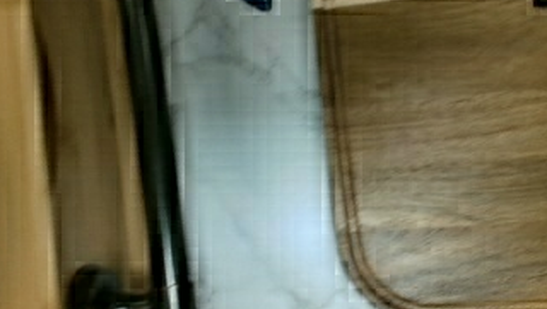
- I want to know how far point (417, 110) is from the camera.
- 35.1 cm
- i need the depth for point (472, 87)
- 34.7 cm
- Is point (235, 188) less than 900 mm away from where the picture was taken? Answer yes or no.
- yes
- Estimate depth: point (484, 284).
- 33.4 cm
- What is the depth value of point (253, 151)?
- 38.0 cm
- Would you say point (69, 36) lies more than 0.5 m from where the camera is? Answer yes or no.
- no
